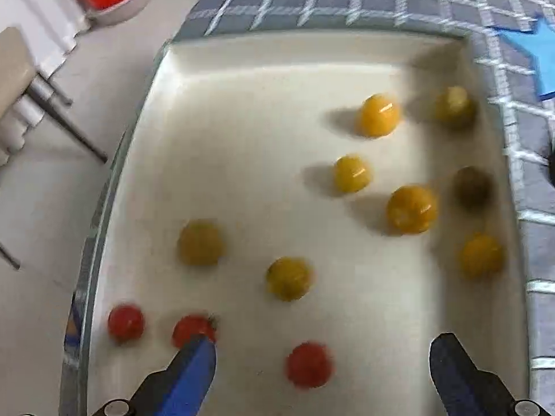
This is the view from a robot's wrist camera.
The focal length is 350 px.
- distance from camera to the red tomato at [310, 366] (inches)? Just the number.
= 5.8
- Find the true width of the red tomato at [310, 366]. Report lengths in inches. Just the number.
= 0.8
